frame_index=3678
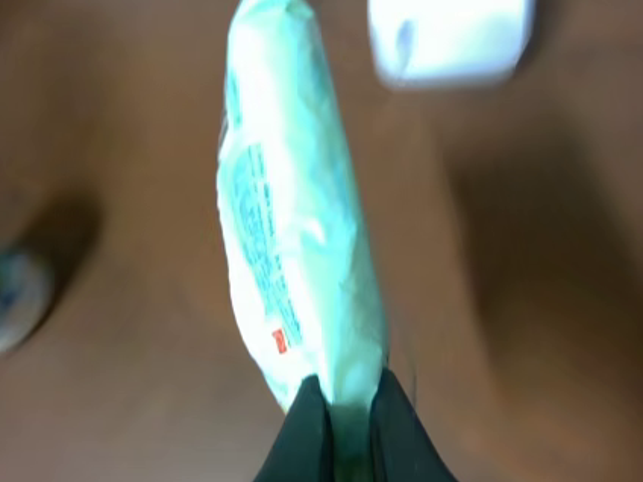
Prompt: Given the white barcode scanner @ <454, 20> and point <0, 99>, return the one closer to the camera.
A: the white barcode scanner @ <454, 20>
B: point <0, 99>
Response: A

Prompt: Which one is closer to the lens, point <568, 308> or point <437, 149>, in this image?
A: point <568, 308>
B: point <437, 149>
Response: A

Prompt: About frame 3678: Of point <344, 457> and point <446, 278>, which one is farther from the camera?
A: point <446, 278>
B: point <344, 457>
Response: A

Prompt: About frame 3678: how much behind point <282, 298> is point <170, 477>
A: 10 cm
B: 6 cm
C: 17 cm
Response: C

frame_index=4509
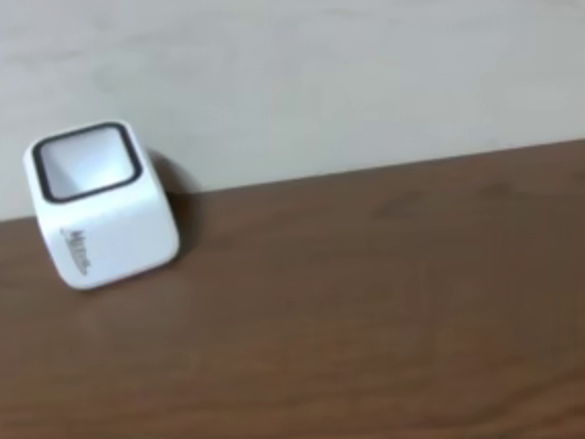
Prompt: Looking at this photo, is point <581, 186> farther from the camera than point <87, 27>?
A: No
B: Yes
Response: A

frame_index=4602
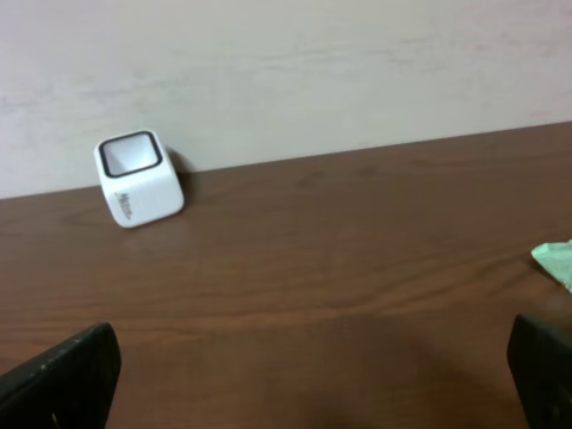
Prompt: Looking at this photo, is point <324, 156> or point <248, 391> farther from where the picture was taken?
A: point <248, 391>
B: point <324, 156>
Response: B

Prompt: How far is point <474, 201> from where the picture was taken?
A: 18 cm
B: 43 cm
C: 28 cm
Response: B

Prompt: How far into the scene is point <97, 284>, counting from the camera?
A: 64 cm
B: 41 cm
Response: B

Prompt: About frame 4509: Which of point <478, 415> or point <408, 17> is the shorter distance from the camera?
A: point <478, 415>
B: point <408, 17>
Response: A

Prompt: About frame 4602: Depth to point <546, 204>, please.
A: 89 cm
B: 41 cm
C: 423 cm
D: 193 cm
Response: B

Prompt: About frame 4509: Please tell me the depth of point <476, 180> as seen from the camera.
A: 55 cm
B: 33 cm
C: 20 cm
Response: A

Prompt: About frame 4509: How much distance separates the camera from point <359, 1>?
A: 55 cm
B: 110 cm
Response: A

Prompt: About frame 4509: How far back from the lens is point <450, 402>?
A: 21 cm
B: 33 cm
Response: B

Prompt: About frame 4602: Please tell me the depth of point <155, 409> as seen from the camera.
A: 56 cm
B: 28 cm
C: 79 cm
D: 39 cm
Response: B

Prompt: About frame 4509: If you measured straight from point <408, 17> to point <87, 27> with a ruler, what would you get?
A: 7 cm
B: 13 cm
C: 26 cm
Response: C

